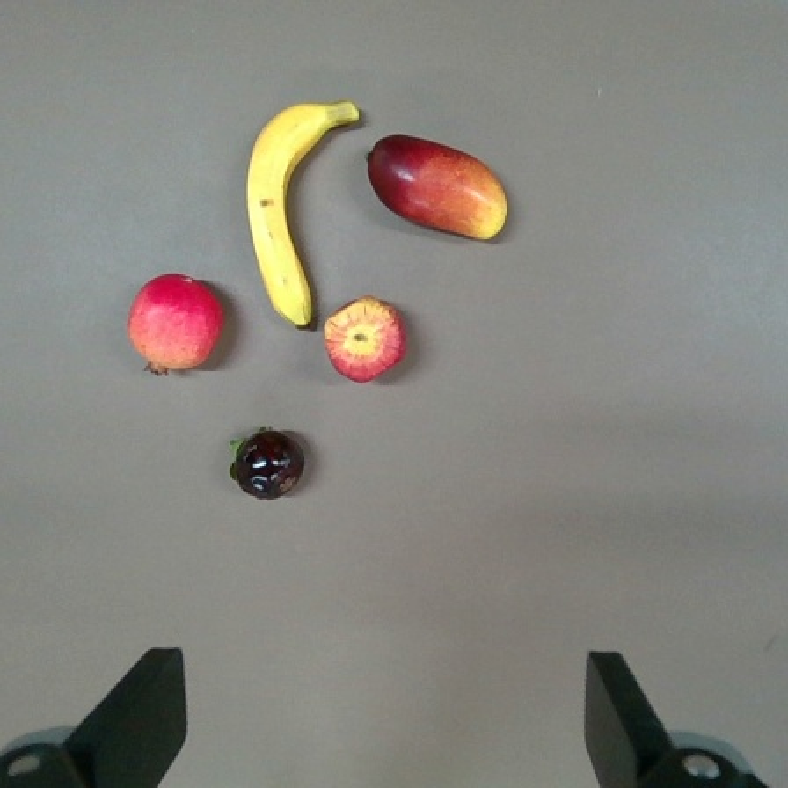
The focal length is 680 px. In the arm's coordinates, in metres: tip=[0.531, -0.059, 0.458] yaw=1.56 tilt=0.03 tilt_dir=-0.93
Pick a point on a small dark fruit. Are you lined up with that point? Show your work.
Small dark fruit: at (268, 466)
Going straight down, the gripper lands at: (430, 442)
Offset right in the picture ~ -0.138 m
Offset up in the picture ~ -0.012 m
Picture right, in the arm's axes = (cos(yaw), sin(yaw)) = (cos(1.56), sin(1.56)) = (0.011, 1.000)
Picture up, in the arm's axes = (-sin(yaw), cos(yaw)) = (-1.000, 0.011)
Move = offset right * picture right + offset up * picture up = -0.138 * (0.011, 1.000) + (-0.012) * (-1.000, 0.011) = (0.010, -0.138) m
Goal = tip + move = (0.531, -0.059) + (0.010, -0.138) = (0.541, -0.197) m
Distance to move = sqrt(0.010**2 + (-0.138)**2) = 0.138 m
Lined up (within 0.02 m)? 0.138 >= 0.02, so no
